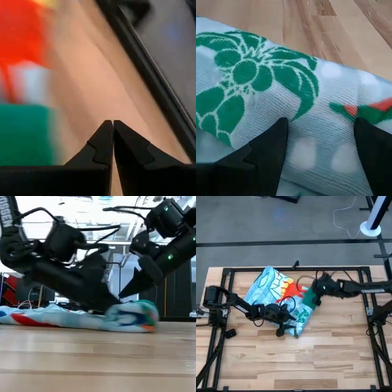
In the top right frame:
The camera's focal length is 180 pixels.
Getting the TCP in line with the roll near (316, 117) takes 4 millimeters to the left and 7 millimeters up.
